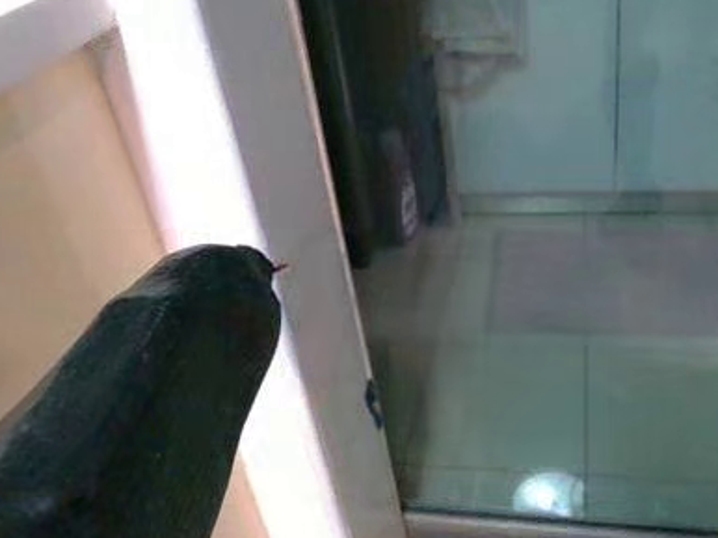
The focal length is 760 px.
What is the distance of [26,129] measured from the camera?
44.1cm

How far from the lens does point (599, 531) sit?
96.5 centimetres

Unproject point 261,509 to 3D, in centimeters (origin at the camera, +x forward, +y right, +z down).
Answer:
(78.5, -9.3, 23.3)

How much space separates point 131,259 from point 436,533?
0.64 m

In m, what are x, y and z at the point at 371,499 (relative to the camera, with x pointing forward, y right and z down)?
(0.877, 0.016, 0.256)

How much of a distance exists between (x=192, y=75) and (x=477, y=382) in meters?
0.56

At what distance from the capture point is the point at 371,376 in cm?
87.7

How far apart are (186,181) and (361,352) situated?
35.4 cm

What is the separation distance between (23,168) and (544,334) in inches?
24.17

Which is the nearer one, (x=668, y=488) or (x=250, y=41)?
(x=250, y=41)

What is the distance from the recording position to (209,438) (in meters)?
0.08

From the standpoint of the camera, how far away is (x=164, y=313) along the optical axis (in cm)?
7.8

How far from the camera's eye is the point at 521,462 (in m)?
0.98

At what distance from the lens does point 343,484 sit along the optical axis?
78.6 cm

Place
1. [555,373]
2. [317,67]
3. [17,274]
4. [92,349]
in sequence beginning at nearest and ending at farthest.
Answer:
[92,349] → [17,274] → [317,67] → [555,373]

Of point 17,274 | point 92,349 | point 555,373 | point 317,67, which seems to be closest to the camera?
point 92,349

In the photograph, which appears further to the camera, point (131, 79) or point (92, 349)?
point (131, 79)

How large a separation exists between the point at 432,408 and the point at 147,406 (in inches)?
35.92

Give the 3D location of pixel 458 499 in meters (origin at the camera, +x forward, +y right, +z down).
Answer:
(1.043, 0.136, 0.309)

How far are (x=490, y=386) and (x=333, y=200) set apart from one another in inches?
13.11

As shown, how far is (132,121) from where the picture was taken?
20.67 inches

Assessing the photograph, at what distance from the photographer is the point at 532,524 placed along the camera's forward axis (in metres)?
0.99

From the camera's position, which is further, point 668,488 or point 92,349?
point 668,488
